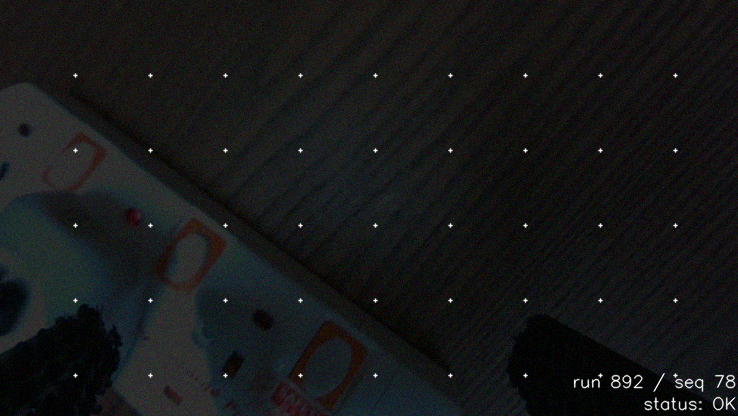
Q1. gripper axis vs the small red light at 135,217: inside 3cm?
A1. No.

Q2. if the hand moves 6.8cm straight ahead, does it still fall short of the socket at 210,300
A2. No.

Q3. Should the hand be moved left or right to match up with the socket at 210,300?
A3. Left.

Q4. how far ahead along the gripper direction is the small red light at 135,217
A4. Around 4.7cm.

